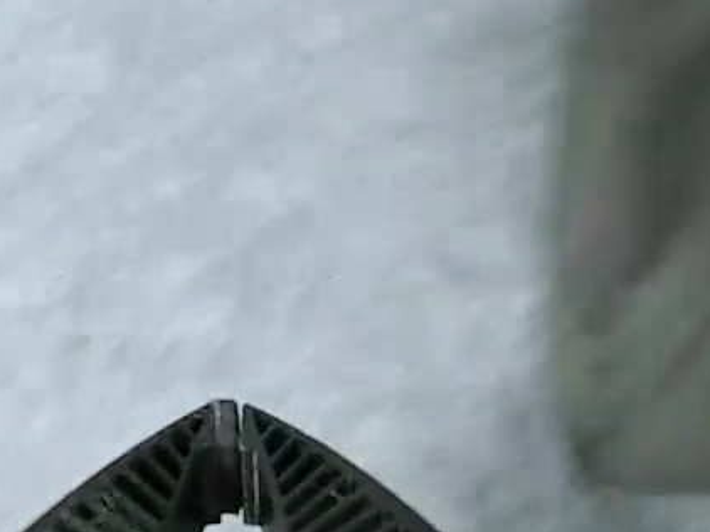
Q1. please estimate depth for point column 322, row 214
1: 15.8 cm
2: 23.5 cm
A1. 2

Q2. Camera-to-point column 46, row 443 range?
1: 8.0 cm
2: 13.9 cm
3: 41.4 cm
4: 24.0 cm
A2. 4

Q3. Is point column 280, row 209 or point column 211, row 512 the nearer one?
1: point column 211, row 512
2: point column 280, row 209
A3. 1

